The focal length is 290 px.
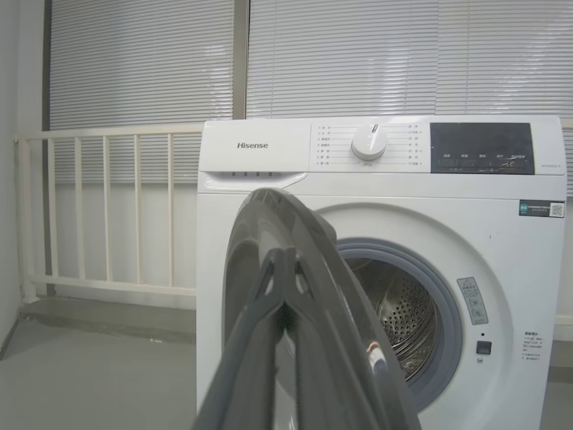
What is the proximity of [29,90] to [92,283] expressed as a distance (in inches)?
39.57

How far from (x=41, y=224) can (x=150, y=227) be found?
1.966 ft

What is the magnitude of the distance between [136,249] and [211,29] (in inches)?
39.70

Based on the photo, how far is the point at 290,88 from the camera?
1.179 meters

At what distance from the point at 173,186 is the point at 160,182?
0.079 metres

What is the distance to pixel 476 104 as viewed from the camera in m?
1.081

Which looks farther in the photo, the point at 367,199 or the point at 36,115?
the point at 36,115

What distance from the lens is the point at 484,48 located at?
3.459 feet

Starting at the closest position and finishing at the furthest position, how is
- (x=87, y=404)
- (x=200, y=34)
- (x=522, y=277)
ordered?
(x=522, y=277) → (x=87, y=404) → (x=200, y=34)

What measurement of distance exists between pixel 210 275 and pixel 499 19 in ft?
4.463

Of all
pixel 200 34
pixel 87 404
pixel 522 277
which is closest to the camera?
pixel 522 277

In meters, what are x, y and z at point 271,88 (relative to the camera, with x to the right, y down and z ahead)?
(-0.063, -0.528, 1.191)

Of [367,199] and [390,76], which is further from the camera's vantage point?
[390,76]

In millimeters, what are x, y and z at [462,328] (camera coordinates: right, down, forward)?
(292, 188, 481)

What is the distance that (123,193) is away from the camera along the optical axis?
4.098ft

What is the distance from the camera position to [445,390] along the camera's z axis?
1.604ft

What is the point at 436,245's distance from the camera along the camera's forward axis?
474 mm

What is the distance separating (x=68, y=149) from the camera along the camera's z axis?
1266 mm

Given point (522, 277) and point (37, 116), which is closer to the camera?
point (522, 277)

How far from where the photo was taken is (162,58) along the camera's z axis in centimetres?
125.0

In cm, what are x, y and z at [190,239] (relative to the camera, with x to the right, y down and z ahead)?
(-41.8, 10.8, 125.8)

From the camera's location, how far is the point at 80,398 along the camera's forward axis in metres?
0.987

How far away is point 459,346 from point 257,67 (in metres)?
1.168
